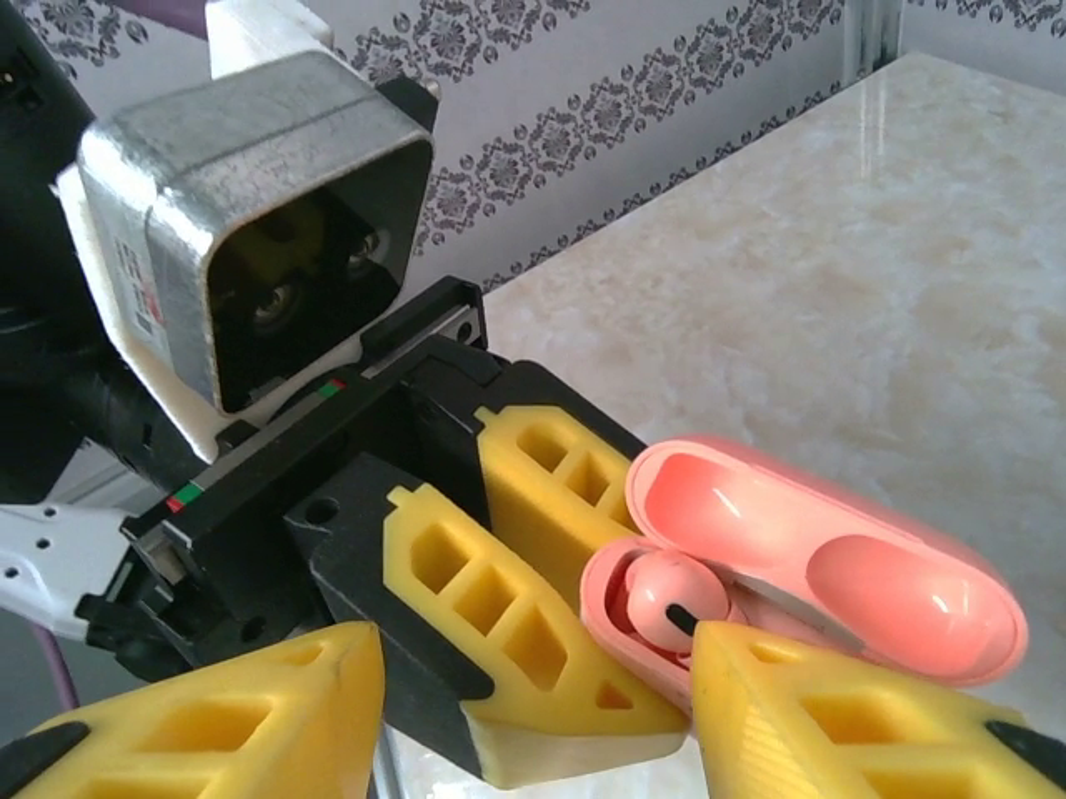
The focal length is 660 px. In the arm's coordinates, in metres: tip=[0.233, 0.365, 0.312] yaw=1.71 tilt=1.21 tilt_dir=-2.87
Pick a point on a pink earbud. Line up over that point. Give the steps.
Pink earbud: at (675, 591)
Going straight down, the gripper lands at: (572, 691)
Error right in the picture ≈ 0.020 m
Error up in the picture ≈ 0.010 m
Picture right, in the arm's axes = (cos(yaw), sin(yaw)) = (cos(1.71), sin(1.71)) = (-0.139, 0.990)
Picture up, in the arm's axes = (-sin(yaw), cos(yaw)) = (-0.990, -0.139)
Move = error right × picture right + error up × picture up = 0.020 × (-0.139, 0.990) + 0.010 × (-0.990, -0.139) = (-0.013, 0.018) m
Target = tip + move = (0.233, 0.365) + (-0.013, 0.018) = (0.220, 0.383) m
Distance to move = √((-0.013)² + 0.018²) = 0.022 m
Lined up before moving (within 0.02 m)? 0.022 ≥ 0.02, so no
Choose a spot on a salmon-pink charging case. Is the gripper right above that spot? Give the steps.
Salmon-pink charging case: at (820, 566)
Going straight down, the gripper lands at: (572, 691)
Error right in the picture ≈ 0.042 m
Error up in the picture ≈ 0.012 m
Picture right, in the arm's axes = (cos(yaw), sin(yaw)) = (cos(1.71), sin(1.71)) = (-0.139, 0.990)
Picture up, in the arm's axes = (-sin(yaw), cos(yaw)) = (-0.990, -0.139)
Move = error right × picture right + error up × picture up = 0.042 × (-0.139, 0.990) + 0.012 × (-0.990, -0.139) = (-0.018, 0.040) m
Target = tip + move = (0.233, 0.365) + (-0.018, 0.040) = (0.215, 0.405) m
Distance to move = √((-0.018)² + 0.040²) = 0.044 m
Lined up (within 0.02 m)? 0.044 ≥ 0.02, so no
